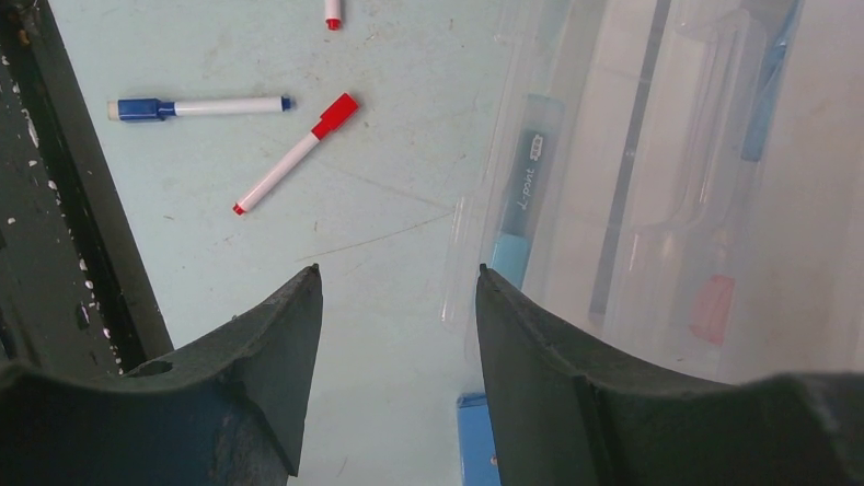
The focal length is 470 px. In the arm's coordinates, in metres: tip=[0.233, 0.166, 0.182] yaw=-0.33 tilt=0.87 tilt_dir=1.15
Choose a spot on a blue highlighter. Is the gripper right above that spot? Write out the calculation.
Blue highlighter: at (540, 135)
Going straight down, the gripper lands at: (373, 241)
Gap right in the image ≈ 0.080 m
Gap up in the image ≈ 0.059 m
Image right, in the arm's axes = (cos(yaw), sin(yaw)) = (cos(-0.33), sin(-0.33)) = (0.946, -0.324)
Image up, in the arm's axes = (-sin(yaw), cos(yaw)) = (0.324, 0.946)
Move = gap right * image right + gap up * image up = 0.080 * (0.946, -0.324) + 0.059 * (0.324, 0.946) = (0.095, 0.030) m
New position = tip + move = (0.233, 0.166) + (0.095, 0.030) = (0.328, 0.196) m
Length of the move = sqrt(0.095^2 + 0.030^2) = 0.100 m
Lined up (within 0.02 m)? 0.100 >= 0.02, so no
